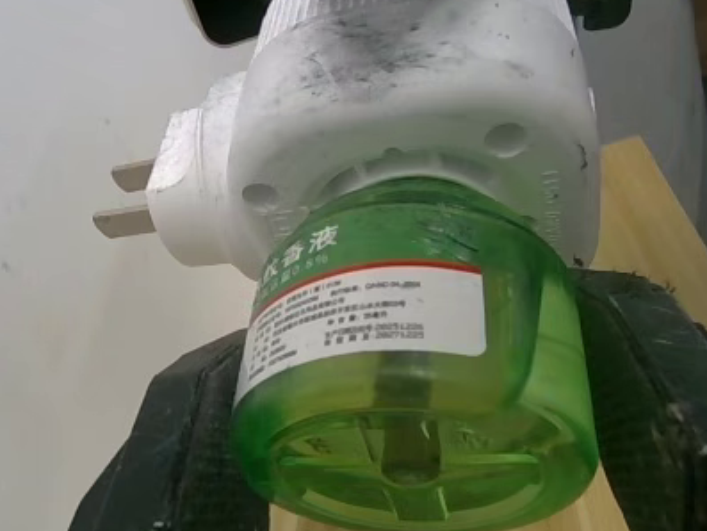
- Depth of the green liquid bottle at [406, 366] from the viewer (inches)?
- Maybe 2.6 in.
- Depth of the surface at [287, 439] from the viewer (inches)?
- Maybe 2.8 in.
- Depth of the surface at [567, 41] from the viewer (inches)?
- Maybe 3.7 in.
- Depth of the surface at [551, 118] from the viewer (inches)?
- Maybe 3.3 in.
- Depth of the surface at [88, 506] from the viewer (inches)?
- Maybe 2.7 in.
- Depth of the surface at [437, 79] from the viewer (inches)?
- Maybe 3.2 in.
